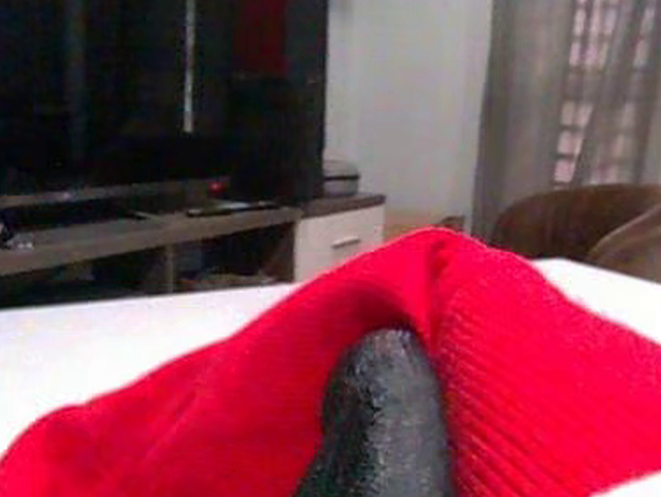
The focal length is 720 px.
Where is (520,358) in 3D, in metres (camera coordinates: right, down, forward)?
(0.019, 0.011, 0.068)

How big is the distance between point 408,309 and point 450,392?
18 mm

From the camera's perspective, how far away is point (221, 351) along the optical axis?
113 mm

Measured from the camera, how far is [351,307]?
0.09 meters

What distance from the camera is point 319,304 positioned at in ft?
0.31

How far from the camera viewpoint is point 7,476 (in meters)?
0.12

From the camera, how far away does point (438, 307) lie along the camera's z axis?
87 mm

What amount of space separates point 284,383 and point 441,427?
1.43 inches

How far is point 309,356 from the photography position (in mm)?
96

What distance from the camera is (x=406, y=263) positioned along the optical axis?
3.79 inches

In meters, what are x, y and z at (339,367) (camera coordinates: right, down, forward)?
(0.001, 0.013, 0.080)

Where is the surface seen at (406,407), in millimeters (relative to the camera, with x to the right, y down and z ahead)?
(7, 15, 67)

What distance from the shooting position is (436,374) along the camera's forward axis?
0.245 ft

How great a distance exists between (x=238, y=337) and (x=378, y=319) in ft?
0.09

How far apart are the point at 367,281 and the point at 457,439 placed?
30 mm

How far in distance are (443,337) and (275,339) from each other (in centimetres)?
2.7

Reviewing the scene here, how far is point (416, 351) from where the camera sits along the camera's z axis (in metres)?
0.08
